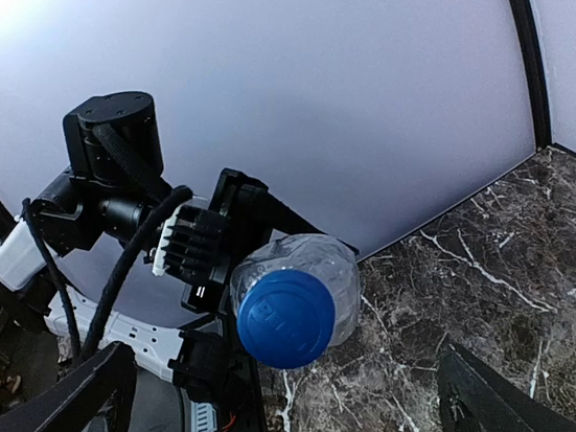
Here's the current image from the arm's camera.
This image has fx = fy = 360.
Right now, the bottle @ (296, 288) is 2.4cm from the gripper tips.
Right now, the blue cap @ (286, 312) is 1.7cm from the gripper tips.
